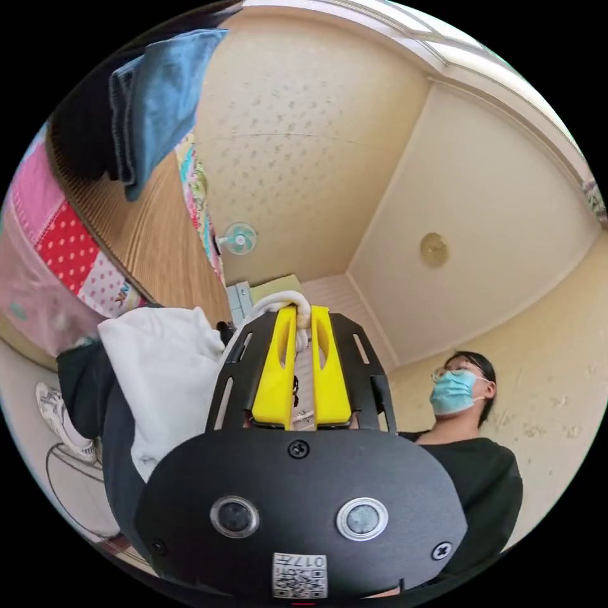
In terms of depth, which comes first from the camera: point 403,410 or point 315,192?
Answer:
point 403,410
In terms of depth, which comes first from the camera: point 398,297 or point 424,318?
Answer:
point 424,318
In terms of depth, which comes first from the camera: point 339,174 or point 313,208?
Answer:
point 339,174
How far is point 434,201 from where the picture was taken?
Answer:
roughly 1.93 meters
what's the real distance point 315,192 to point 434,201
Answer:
roughly 1.78 meters
